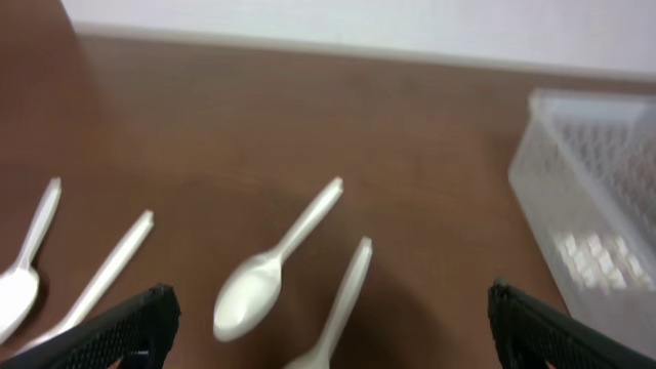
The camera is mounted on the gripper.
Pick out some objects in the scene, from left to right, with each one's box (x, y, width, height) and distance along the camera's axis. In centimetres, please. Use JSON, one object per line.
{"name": "white plastic spoon", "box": [0, 177, 61, 167], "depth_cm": 24.0}
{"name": "white plastic spoon", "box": [17, 210, 137, 144], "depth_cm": 27.4}
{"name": "white plastic spoon", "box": [213, 177, 130, 164], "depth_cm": 24.3}
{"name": "white plastic spoon", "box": [284, 238, 88, 131], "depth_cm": 22.0}
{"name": "white plastic basket", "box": [509, 91, 147, 268], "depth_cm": 22.5}

